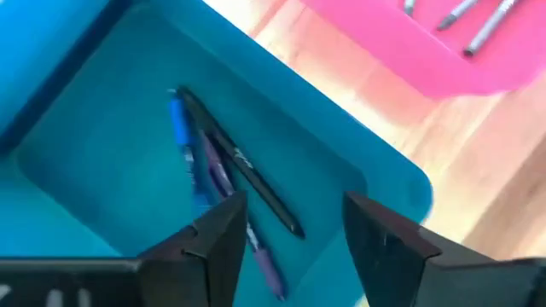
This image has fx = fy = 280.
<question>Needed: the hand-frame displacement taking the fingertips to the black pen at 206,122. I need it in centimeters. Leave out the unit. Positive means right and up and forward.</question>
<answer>[-6.4, 0.7, 11.3]</answer>
